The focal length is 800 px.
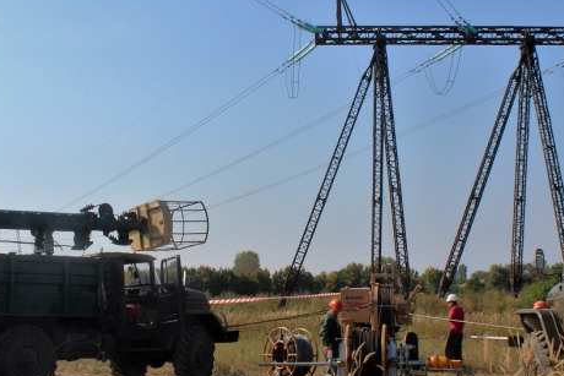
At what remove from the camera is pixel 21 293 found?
12082mm

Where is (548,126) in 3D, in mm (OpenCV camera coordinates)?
(10911, -2513, 33181)

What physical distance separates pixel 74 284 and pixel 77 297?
0.67 ft

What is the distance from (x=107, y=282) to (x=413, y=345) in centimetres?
580

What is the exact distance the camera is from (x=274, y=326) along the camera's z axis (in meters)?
24.0

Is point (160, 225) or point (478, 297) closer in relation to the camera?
point (160, 225)

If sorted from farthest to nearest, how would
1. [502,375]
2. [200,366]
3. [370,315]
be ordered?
[370,315] > [200,366] > [502,375]

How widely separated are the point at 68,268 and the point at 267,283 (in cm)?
4034

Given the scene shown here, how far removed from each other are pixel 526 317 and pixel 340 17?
20343 mm

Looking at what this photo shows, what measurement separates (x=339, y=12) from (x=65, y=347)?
21.6 metres

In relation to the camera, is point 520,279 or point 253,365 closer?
point 253,365

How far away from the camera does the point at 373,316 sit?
16.8 metres

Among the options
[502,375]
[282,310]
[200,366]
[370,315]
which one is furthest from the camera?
[282,310]

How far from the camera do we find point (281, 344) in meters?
14.6

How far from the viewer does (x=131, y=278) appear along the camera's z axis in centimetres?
1442

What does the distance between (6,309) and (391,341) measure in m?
6.09

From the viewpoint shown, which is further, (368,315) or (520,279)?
(520,279)

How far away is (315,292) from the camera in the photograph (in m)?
49.0

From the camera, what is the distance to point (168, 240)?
14892mm

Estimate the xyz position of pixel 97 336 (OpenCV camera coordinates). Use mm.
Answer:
(-3008, 2418, 13015)

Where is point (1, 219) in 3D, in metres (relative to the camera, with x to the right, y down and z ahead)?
(-4.75, 0.54, 13.47)

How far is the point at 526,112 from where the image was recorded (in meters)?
32.9

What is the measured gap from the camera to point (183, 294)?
14.2 metres
